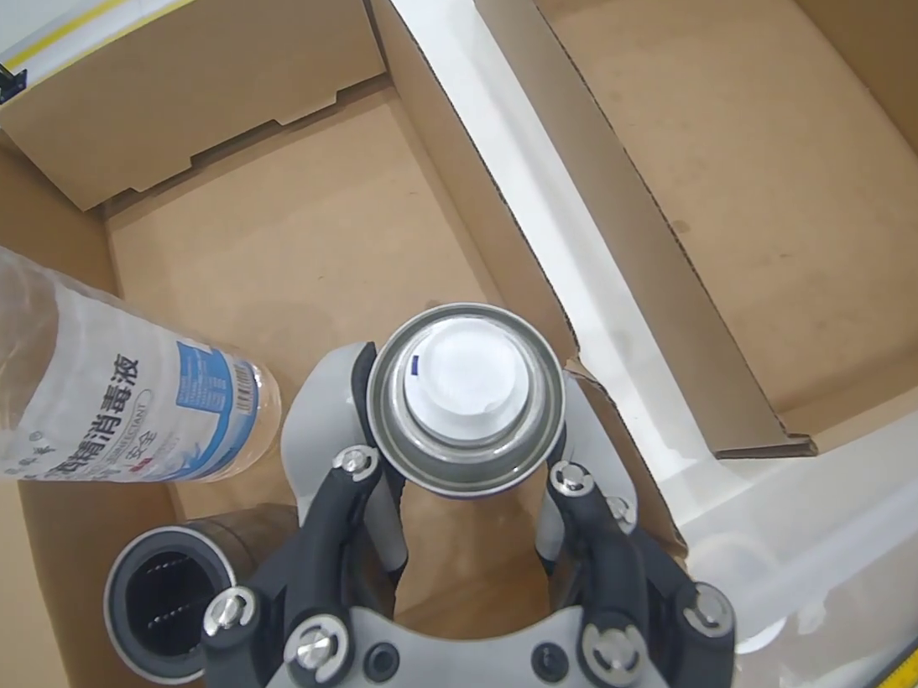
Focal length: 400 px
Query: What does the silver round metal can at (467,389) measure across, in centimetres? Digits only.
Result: 4.7
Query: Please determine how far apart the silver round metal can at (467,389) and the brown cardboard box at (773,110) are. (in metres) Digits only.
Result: 0.277
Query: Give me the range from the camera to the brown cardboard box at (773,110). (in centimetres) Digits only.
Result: 22.3
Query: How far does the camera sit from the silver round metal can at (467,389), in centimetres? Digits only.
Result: 9.0
